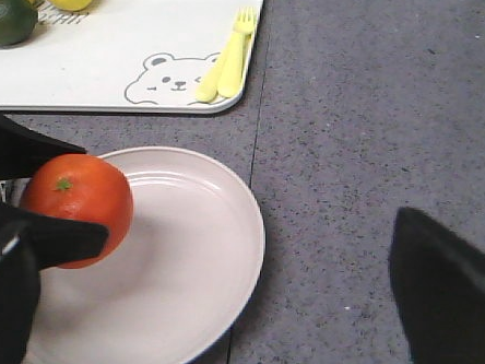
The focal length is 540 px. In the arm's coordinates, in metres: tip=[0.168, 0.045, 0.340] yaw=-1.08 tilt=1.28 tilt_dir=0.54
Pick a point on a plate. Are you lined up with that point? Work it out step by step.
Plate: at (180, 294)
Spot straight below the gripper: below the image
Gap right in the image ≈ -0.066 m
Gap up in the image ≈ 0.142 m
Image right, in the arm's axes = (cos(yaw), sin(yaw)) = (cos(-1.08), sin(-1.08)) = (0.471, -0.882)
Image up, in the arm's axes = (-sin(yaw), cos(yaw)) = (0.882, 0.471)
Move = gap right × image right + gap up × image up = -0.066 × (0.471, -0.882) + 0.142 × (0.882, 0.471) = (0.094, 0.125) m
New position = tip + move = (0.168, 0.045) + (0.094, 0.125) = (0.262, 0.170) m
Length of the move = √(0.094² + 0.125²) = 0.156 m
Lined up (within 0.02 m)? 0.156 ≥ 0.02, so no
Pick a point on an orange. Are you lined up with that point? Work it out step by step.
Orange: at (77, 208)
Spot straight below the gripper: below the image
Gap right in the image ≈ -0.107 m
Gap up in the image ≈ 0.142 m
Image right, in the arm's axes = (cos(yaw), sin(yaw)) = (cos(-1.08), sin(-1.08)) = (0.471, -0.882)
Image up, in the arm's axes = (-sin(yaw), cos(yaw)) = (0.882, 0.471)
Move = gap right × image right + gap up × image up = -0.107 × (0.471, -0.882) + 0.142 × (0.882, 0.471) = (0.075, 0.161) m
New position = tip + move = (0.168, 0.045) + (0.075, 0.161) = (0.243, 0.206) m
Length of the move = √(0.075² + 0.161²) = 0.178 m
Lined up (within 0.02 m)? 0.178 ≥ 0.02, so no
